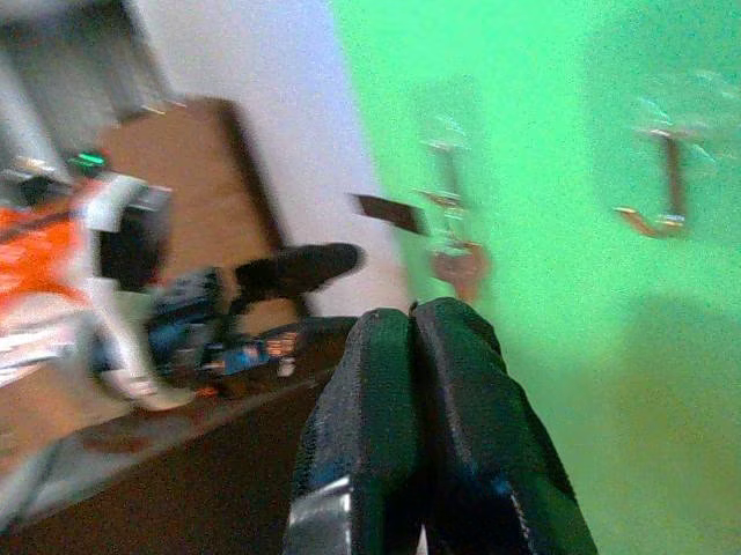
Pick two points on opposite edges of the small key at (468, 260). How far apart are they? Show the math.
True size: about 2.1 cm
Endpoints: (448, 281), (482, 248)
Size in pixels = sqrt((482 - 448)^2 + (281 - 248)^2) = 47 px
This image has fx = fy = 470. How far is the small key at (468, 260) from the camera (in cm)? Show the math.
Depth = focal length * true size / size in pixels = 470 * 2.1 / 47 = 21.0 cm
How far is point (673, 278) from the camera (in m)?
0.119
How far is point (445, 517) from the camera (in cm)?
6.0
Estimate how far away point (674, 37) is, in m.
0.096
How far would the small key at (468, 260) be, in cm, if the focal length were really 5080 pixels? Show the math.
Depth = focal length * true size / size in pixels = 5080 * 2.1 / 47 = 227.0 cm
